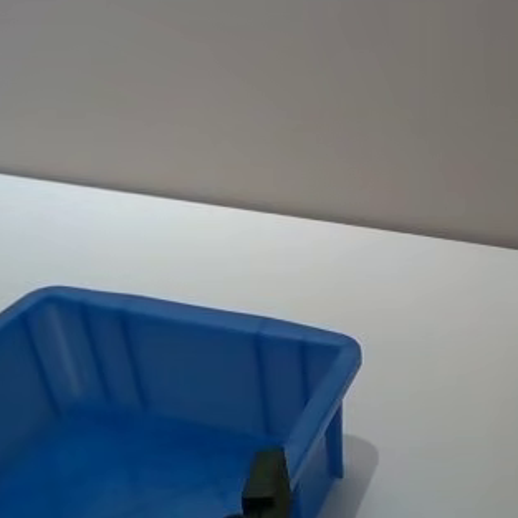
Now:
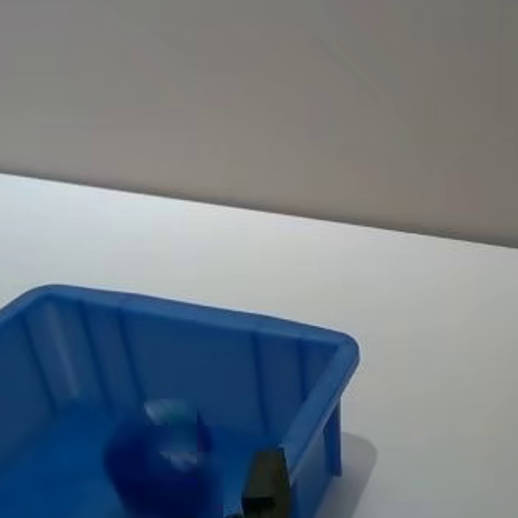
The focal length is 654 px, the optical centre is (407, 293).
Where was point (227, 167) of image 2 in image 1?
[228, 169]
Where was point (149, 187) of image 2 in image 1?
[151, 189]
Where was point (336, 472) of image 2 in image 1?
[338, 474]
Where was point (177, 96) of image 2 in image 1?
[179, 98]
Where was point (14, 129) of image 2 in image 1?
[15, 131]
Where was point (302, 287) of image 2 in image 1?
[303, 288]
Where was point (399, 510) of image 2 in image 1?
[401, 512]
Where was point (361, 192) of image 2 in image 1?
[362, 194]
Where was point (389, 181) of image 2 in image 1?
[390, 182]
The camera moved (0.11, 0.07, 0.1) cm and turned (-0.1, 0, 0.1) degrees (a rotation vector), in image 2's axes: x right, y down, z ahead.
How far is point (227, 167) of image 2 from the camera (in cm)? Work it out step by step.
Match in image 1: (228, 169)
Lens distortion: small
With the camera's turn undone = (228, 169) rotated by (0.1, 0, -0.1) degrees = (228, 168)
Disparity in x = 228 − 227 = 1 px, too small to triangulate
Depth ≈ 57.9 cm
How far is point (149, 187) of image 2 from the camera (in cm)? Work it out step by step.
Match in image 1: (151, 189)
Lens distortion: small
With the camera's turn undone = (151, 189) rotated by (0.1, 0, -0.1) degrees = (151, 188)
Disparity in x = 151 − 149 = 2 px, too small to triangulate
Depth ≈ 60.9 cm
